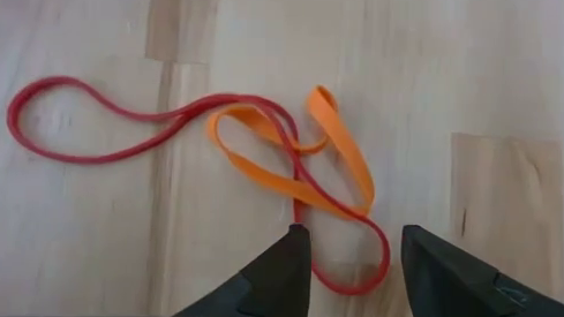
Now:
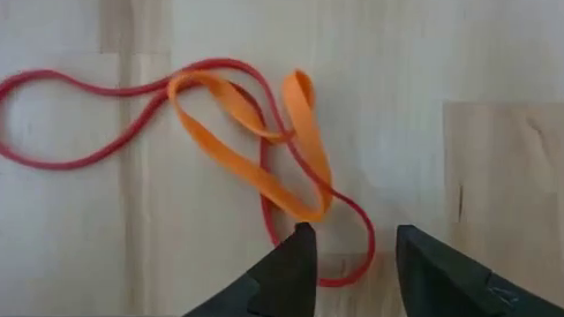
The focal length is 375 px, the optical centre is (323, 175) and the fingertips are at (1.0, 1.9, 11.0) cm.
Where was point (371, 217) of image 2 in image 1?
[387, 234]
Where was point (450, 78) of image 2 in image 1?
[459, 112]
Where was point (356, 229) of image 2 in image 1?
[369, 244]
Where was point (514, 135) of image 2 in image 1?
[514, 168]
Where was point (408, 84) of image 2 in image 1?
[422, 114]
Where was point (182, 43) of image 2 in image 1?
[222, 58]
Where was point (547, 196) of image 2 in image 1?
[540, 225]
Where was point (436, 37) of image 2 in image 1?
[448, 74]
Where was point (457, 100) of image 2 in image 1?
[464, 132]
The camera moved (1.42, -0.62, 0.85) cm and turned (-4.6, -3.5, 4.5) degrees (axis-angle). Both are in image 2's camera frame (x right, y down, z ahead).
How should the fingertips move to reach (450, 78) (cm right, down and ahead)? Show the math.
In image 1: (459, 112)
Lens distortion: small
Corrected for the turn = (459, 112) rotated by (4.6, 3.5, -4.5) degrees = (481, 67)
Disparity in x = 481 - 450 = 31 px
Pixels from centre = 481 - 323 = 158 px
Depth = (focal length * move right - pixels from centre * move ahead) / disparity = (375 * 1.42 - 158 * 0.85) / 31 = (532.5 - 134.3) / 31 = 398.2 / 31 = 12.8 cm
Right of the camera = (x - centre x) * depth / focal length = (450 - 323) * 12.8 / 375 = 4.3 cm
Down from the camera = (y - centre y) * depth / focal length = (78 - 175) * 12.8 / 375 = -3.3 cm
Offset = (right, down, depth) - fingertips = (4.3, -3.3, 12.8) - (1.0, 1.9, 11.0) = (3.3, -5.2, 1.8) cm
Between the fingers? no
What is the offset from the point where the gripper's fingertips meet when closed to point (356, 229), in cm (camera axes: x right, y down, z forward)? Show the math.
In image 1: (369, 244)
Lens distortion: small
Corrected for the turn = (369, 244) rotated by (4.6, 3.5, -4.5) degrees = (396, 209)
Disparity in x = 396 - 356 = 40 px
Pixels from centre = 396 - 323 = 73 px
Depth = (focal length * move right - pixels from centre * move ahead) / disparity = (375 * 1.42 - 73 * 0.85) / 40 = (532.5 - 62.05) / 40 = 470.45 / 40 = 11.8 cm
Right of the camera = (x - centre x) * depth / focal length = (356 - 323) * 11.8 / 375 = 1.0 cm
Down from the camera = (y - centre y) * depth / focal length = (229 - 175) * 11.8 / 375 = 1.7 cm
Offset = (right, down, depth) - fingertips = (1.0, 1.7, 11.8) - (1.0, 1.9, 11.0) = (0.0, -0.2, 0.8) cm
Between the fingers? maybe
